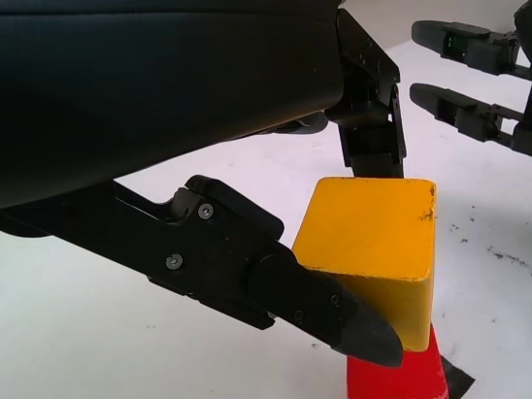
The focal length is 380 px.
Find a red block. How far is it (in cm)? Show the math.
Pixel: (398, 393)
Edge pixels: (347, 374), (445, 374)
Apparent size = 445 - 347 = 98 px
Actual size ≈ 4.5 cm
Depth = focal length * actual size / apparent size = 380 * 4.5 / 98 = 17.4 cm
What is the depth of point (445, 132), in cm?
36.2
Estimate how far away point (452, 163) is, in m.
0.332
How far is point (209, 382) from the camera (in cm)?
22.5
